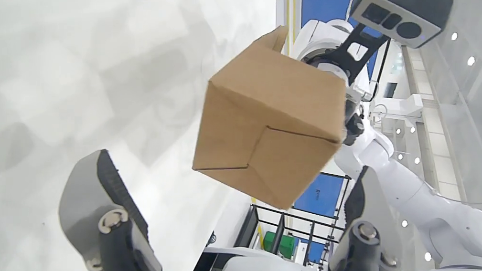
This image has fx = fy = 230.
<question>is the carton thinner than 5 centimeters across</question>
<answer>No.</answer>
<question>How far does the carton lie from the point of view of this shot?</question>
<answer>Somewhere near 13.6 centimeters.</answer>
